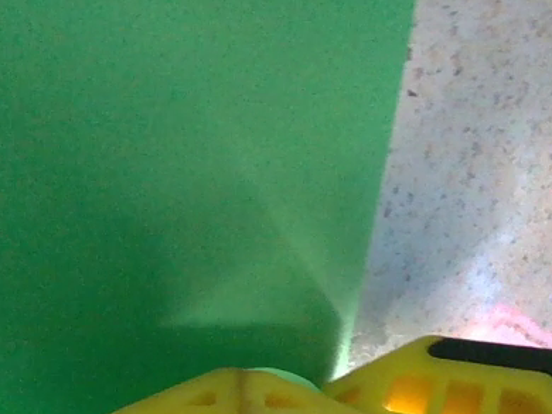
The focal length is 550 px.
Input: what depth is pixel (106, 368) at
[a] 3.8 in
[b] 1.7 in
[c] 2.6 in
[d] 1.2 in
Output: [a] 3.8 in
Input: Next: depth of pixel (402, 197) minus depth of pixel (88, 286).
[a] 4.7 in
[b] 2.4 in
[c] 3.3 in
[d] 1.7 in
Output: [b] 2.4 in
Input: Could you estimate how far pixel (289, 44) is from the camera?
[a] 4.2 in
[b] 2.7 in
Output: [a] 4.2 in
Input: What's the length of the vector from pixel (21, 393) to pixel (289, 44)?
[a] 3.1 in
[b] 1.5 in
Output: [a] 3.1 in
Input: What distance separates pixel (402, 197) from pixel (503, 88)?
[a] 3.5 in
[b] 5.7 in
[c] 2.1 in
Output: [c] 2.1 in
